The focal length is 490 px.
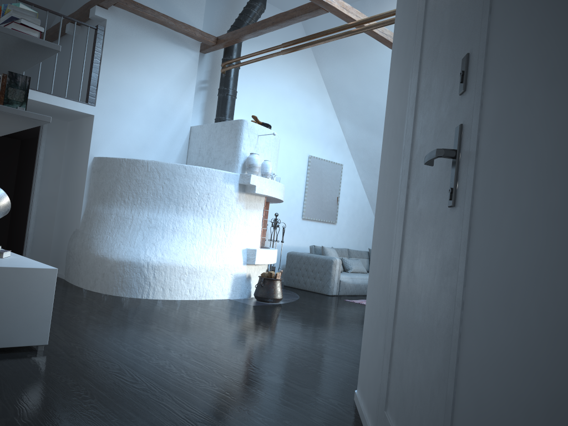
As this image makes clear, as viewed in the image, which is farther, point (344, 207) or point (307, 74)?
point (344, 207)

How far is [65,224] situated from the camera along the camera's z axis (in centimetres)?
652

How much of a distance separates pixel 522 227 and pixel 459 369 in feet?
1.35

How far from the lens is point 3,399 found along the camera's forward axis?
2.20 m

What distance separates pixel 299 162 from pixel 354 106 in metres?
1.51

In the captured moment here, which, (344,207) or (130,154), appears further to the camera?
(344,207)

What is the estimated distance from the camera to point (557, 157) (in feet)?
2.50

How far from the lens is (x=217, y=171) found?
6.12 metres

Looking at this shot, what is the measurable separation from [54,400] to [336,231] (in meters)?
7.88

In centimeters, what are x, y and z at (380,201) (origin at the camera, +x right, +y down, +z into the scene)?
(52, -6, 265)

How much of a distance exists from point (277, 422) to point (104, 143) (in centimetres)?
500

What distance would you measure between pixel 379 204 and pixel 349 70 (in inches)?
264

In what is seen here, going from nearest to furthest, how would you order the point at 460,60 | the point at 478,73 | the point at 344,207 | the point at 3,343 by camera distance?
the point at 478,73, the point at 460,60, the point at 3,343, the point at 344,207

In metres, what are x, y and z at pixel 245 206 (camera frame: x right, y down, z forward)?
(-0.50, -0.09, 6.41)

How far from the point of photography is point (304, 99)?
9042 millimetres

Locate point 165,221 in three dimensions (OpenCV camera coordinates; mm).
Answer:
(-1405, 102, 5836)

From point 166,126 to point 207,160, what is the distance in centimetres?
80

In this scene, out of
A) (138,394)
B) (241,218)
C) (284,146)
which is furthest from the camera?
(284,146)

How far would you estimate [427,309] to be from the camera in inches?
56.9

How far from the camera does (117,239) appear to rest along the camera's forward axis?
5658 millimetres

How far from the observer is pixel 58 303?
4631 mm

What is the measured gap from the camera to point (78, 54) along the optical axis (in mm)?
6886

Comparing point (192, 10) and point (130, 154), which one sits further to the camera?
point (192, 10)
